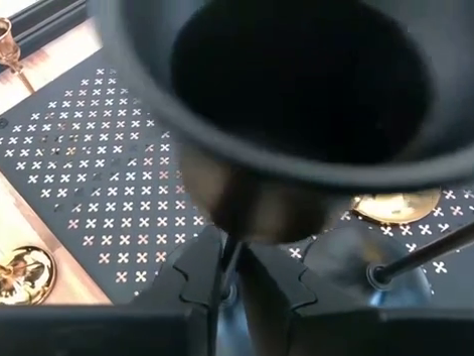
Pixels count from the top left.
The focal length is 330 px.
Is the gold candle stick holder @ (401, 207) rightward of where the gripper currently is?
yes
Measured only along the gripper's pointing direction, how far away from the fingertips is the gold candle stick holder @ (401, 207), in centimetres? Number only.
7.9
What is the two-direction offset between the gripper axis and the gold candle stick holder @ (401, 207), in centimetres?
right by 10.9 and down by 2.5
